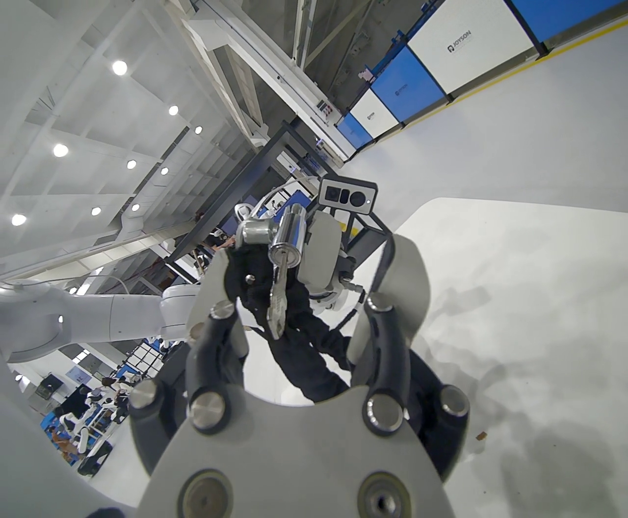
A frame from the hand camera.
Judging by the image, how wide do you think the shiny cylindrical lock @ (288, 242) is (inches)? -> 0.7
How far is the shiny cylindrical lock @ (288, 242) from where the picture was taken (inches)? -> 5.2
